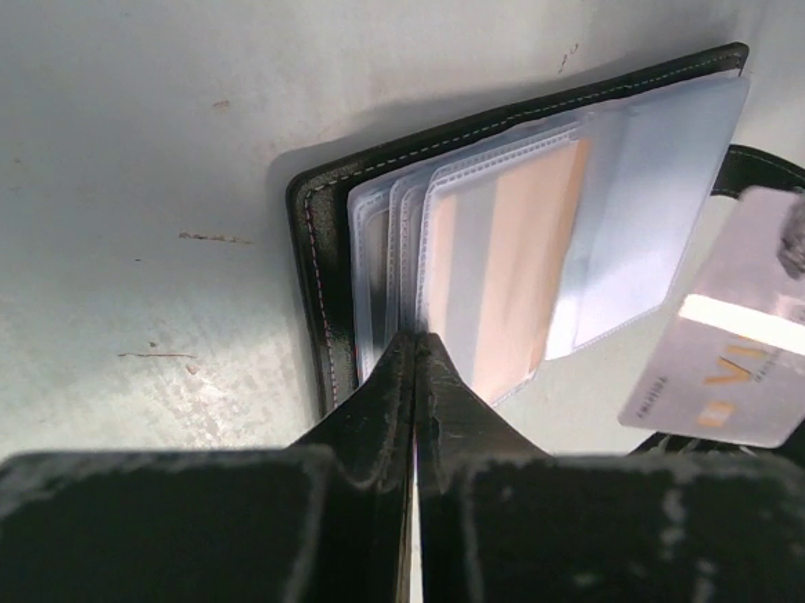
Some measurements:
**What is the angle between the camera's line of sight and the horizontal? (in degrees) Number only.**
38

